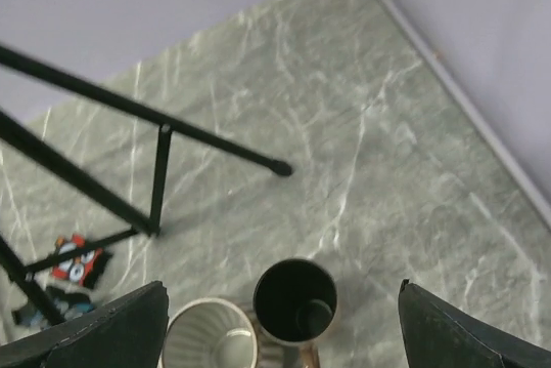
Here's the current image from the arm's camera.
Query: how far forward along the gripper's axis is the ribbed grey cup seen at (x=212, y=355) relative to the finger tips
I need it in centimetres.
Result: 7.6 cm
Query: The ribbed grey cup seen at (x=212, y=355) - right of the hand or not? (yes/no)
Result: no
